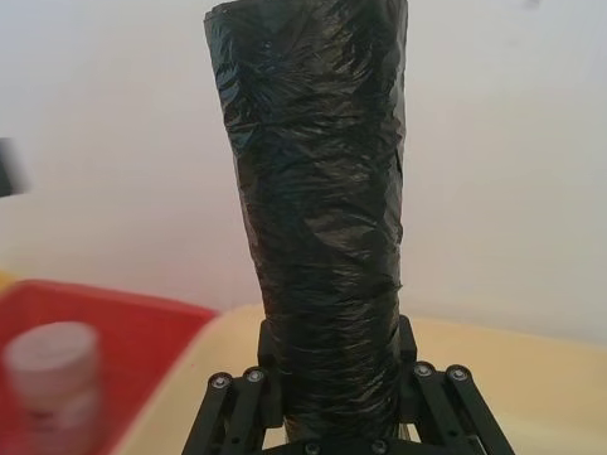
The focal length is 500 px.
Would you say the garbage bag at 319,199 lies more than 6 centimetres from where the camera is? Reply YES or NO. YES
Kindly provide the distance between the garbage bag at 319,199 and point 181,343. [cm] about 29.1 centimetres
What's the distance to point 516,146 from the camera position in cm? about 32.5 centimetres
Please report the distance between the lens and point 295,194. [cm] about 11.4 centimetres
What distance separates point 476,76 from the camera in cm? about 31.4 centimetres
